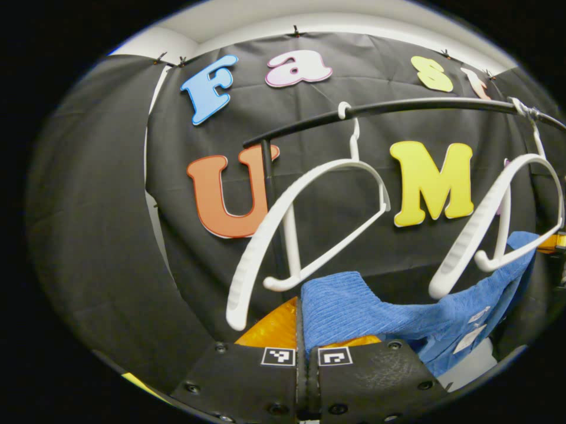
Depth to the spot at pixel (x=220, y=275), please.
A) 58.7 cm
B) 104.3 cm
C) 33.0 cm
A)
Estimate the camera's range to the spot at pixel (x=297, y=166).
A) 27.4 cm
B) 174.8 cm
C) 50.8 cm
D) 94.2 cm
C)
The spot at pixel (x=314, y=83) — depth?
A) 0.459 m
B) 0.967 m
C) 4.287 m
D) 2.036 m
A)
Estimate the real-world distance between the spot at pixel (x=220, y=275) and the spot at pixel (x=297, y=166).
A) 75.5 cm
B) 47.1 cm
B)
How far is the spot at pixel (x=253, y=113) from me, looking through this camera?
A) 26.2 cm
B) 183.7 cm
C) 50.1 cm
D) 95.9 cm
C)
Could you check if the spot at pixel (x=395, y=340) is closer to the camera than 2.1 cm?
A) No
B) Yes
A)
